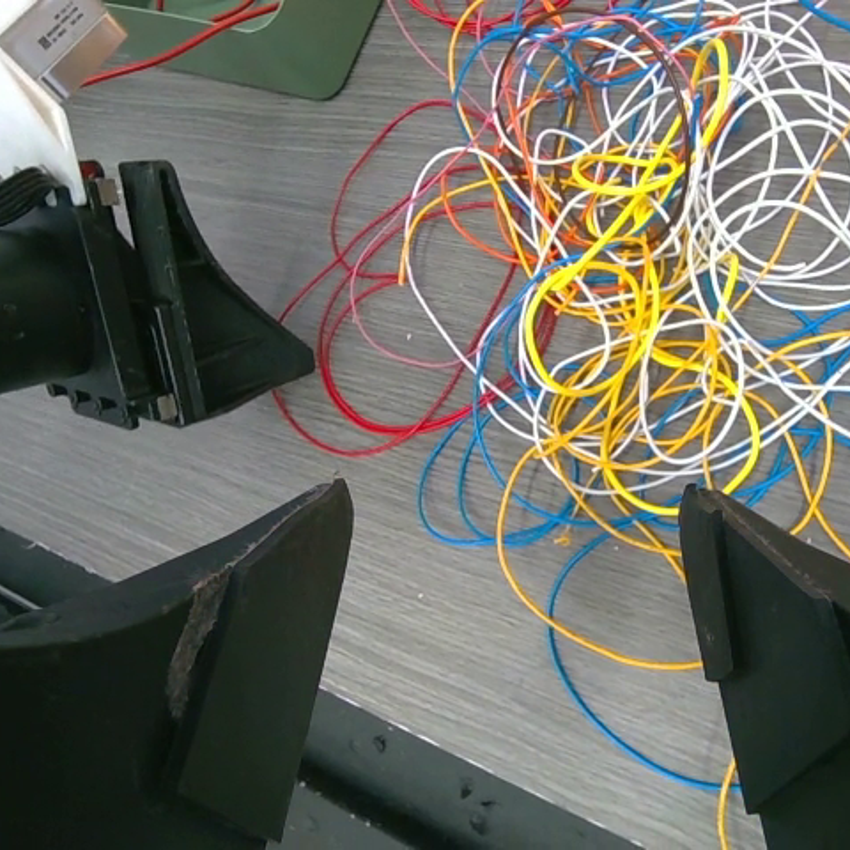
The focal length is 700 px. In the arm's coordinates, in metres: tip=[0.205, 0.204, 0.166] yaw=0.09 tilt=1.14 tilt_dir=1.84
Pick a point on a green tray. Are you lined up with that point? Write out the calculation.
Green tray: pixel (296, 52)
Where the gripper would land if it went straight down: (646, 546)
Gap right in the image ~ -0.162 m
Gap up in the image ~ 0.247 m
Image right, in the arm's axes = (cos(yaw), sin(yaw)) = (cos(0.09), sin(0.09)) = (0.996, 0.090)
Image up, in the arm's axes = (-sin(yaw), cos(yaw)) = (-0.090, 0.996)
Move = gap right * image right + gap up * image up = -0.162 * (0.996, 0.090) + 0.247 * (-0.090, 0.996) = (-0.184, 0.231) m
Goal = tip + move = (0.205, 0.204) + (-0.184, 0.231) = (0.021, 0.435) m
Length of the move = sqrt((-0.184)**2 + 0.231**2) = 0.295 m
Lined up (within 0.02 m)? 0.295 >= 0.02, so no
